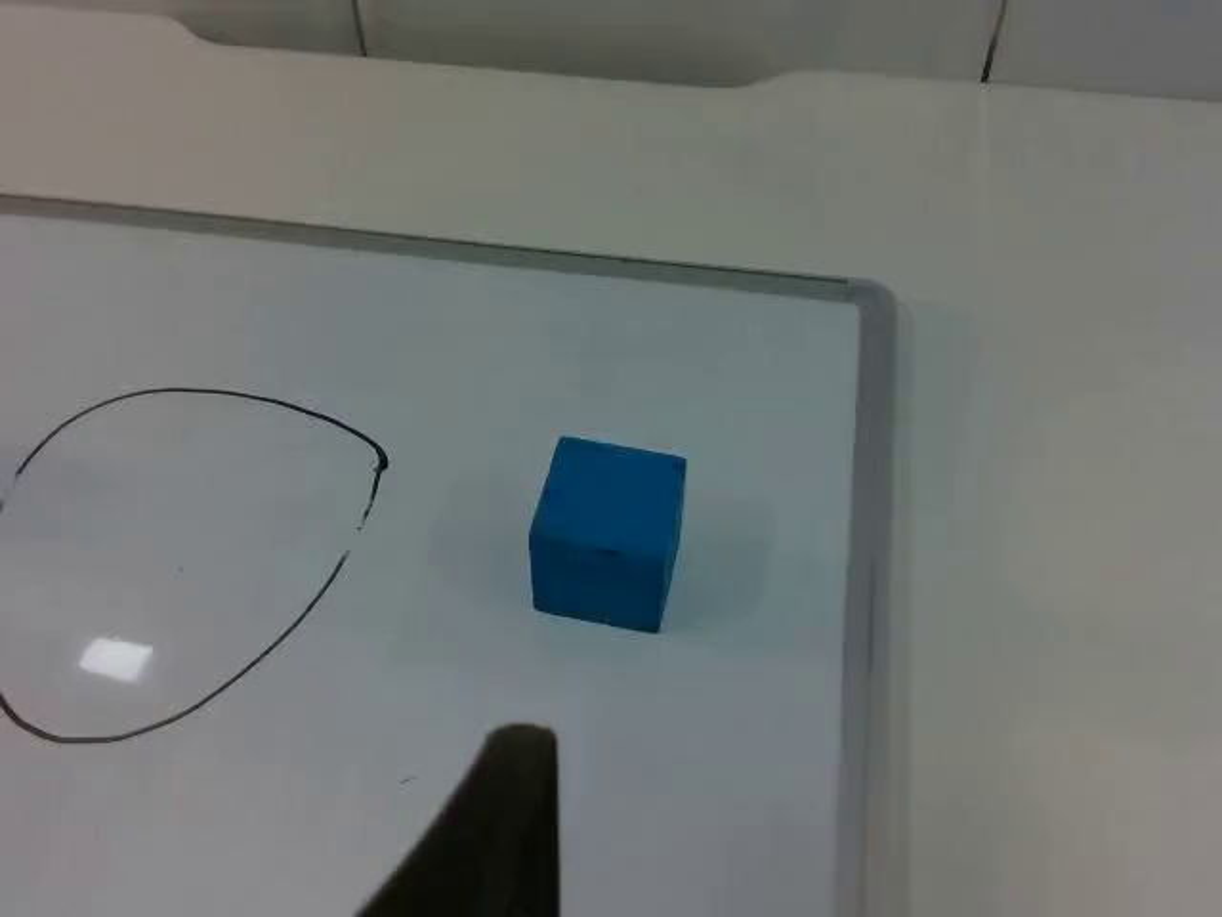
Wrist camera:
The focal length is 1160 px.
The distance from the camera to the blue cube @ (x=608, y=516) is four hundred twenty-one millimetres.
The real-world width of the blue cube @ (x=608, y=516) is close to fifty-two millimetres.
